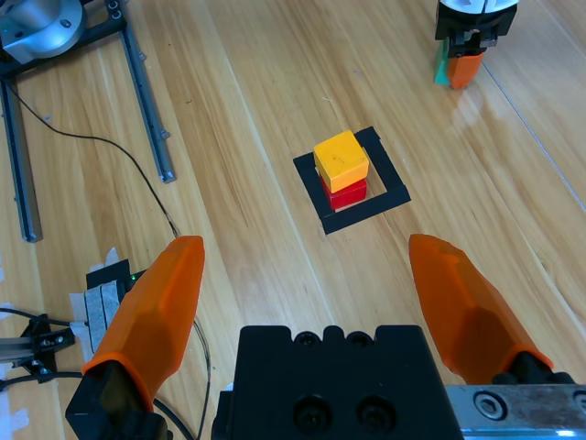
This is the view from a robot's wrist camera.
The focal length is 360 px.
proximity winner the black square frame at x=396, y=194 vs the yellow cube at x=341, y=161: yellow cube
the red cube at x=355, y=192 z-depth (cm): 37.8
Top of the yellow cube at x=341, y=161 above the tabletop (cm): 8.1
